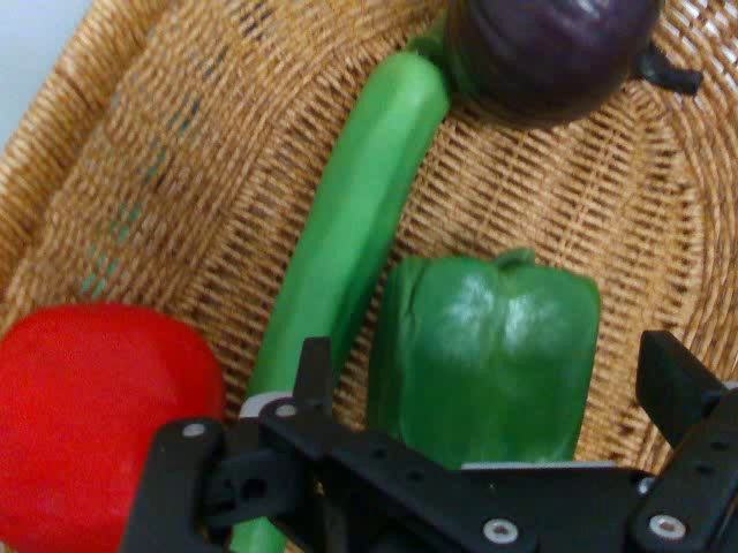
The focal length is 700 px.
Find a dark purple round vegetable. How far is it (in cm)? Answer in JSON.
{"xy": [542, 52], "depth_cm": 20.4}
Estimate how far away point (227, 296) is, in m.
0.245
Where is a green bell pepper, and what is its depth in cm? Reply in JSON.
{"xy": [484, 347], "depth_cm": 19.5}
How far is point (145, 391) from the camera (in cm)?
18.7
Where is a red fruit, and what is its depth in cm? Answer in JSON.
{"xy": [98, 416], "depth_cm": 18.2}
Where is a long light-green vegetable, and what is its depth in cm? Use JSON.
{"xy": [359, 220], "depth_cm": 22.2}
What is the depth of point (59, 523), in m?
0.177
